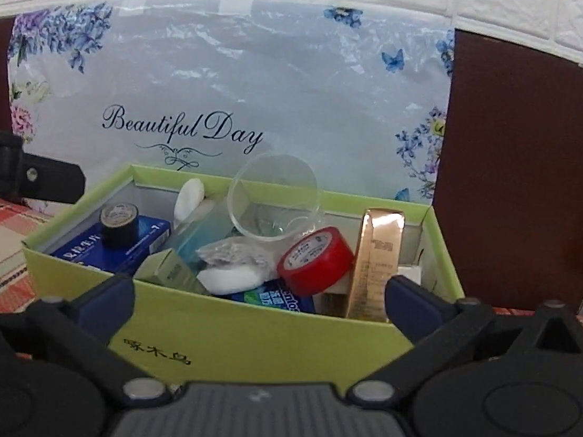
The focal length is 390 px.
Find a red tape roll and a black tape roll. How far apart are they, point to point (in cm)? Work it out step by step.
Red tape roll: at (314, 259), depth: about 22.5 cm
Black tape roll: at (119, 221), depth: about 27.3 cm
Offset across the image: about 13.6 cm
Depth offset = 27.3 - 22.5 = 4.8 cm
Total distance = sqrt(offset across the image^2 + depth offset^2) = sqrt(13.6^2 + 4.8^2) = 14.4 cm
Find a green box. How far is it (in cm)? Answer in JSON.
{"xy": [257, 341], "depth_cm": 19.7}
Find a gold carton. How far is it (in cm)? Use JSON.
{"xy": [378, 262], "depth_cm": 20.3}
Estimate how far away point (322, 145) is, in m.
0.328
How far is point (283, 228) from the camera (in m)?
0.339
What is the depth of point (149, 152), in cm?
38.0
